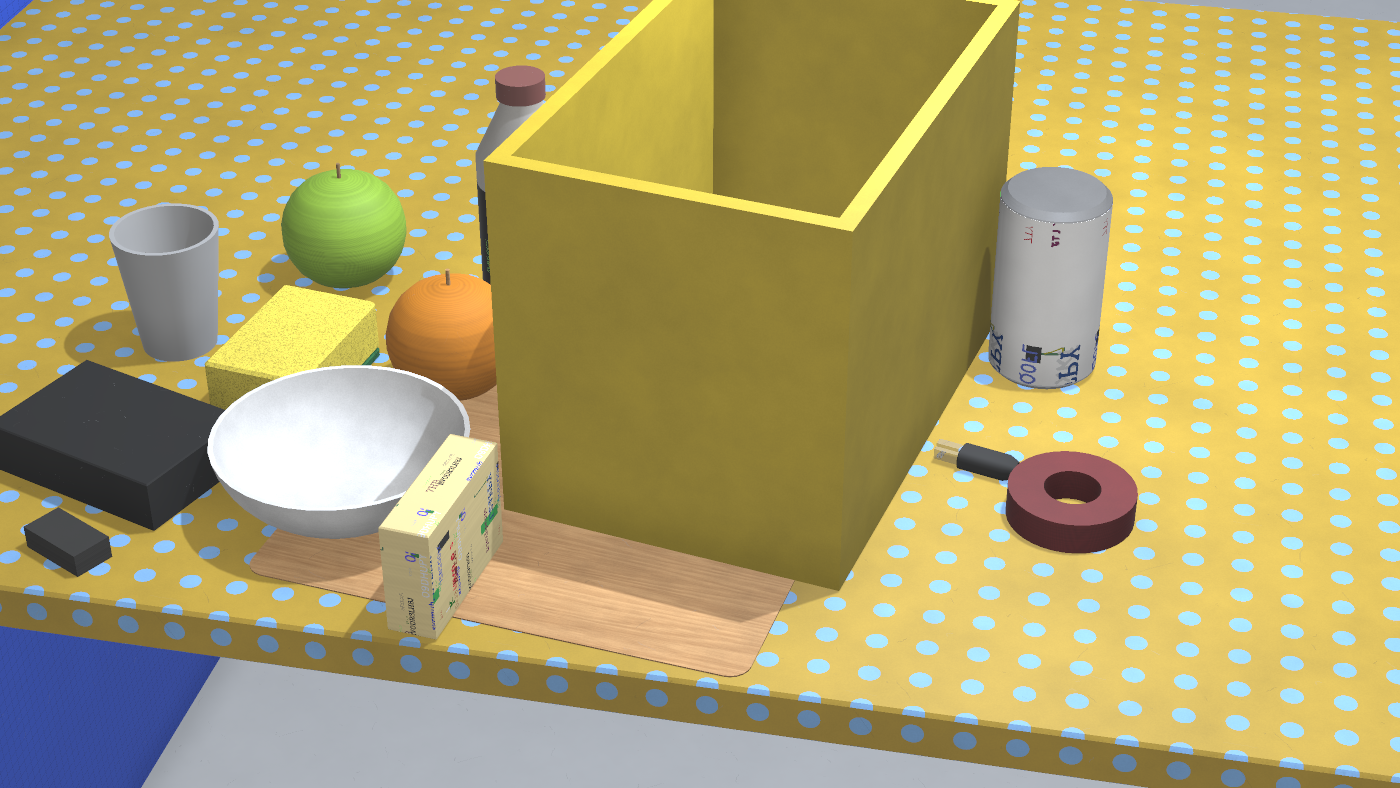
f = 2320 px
[request] Work out whether point [439, 44] or the box at pixel [441, 536] is the more distant one. Reply in plain English.
[reply] Point [439, 44] sits farther back.
[request] Estimate how far from the lens the block at pixel [68, 541] is. Reply in plain English.
[reply] Estimated at 4.1 feet.
[request] Tell which is farther away: the plug at pixel [976, 459] or point [1203, 737]. Reply in plain English.
[reply] Farther: the plug at pixel [976, 459]
